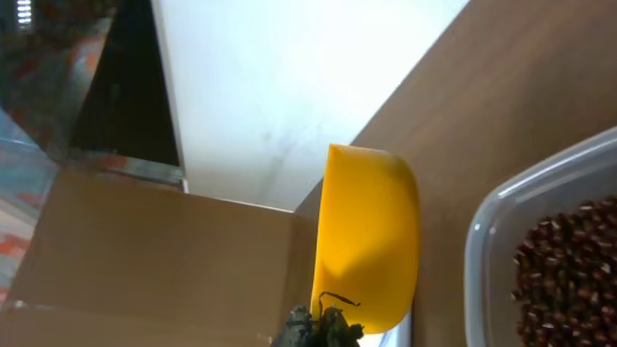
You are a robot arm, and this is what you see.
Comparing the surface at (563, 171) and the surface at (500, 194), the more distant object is the surface at (500, 194).
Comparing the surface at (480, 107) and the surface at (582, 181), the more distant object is the surface at (480, 107).
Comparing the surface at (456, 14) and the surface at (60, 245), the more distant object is the surface at (60, 245).
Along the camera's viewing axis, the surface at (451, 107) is forty-four centimetres out.
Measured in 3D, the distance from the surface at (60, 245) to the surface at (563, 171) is one hundred thirty centimetres.
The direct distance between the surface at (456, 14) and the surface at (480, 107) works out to sixteen centimetres.
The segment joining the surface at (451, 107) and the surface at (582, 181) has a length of twenty-seven centimetres.
